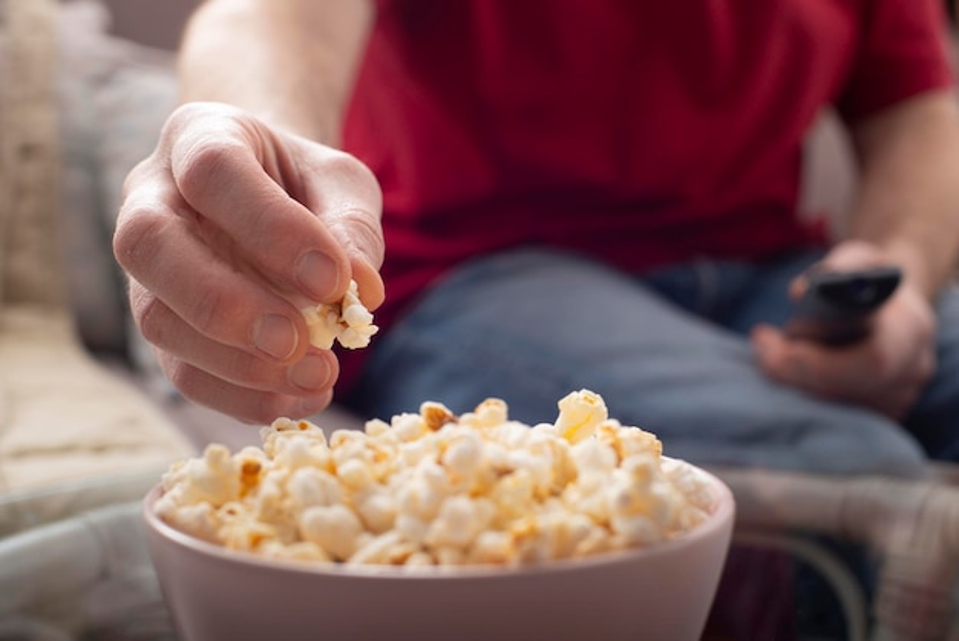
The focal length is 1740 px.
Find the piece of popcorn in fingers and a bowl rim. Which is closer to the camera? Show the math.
Piece of popcorn in fingers: at (340, 322), depth: about 60.2 cm
Bowl rim: at (449, 572), depth: about 48.3 cm
Comparison: 48.3 < 60.2
Closer to the camera: bowl rim
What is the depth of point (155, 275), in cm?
60.2
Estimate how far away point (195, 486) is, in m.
0.541
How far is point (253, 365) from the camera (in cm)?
62.3
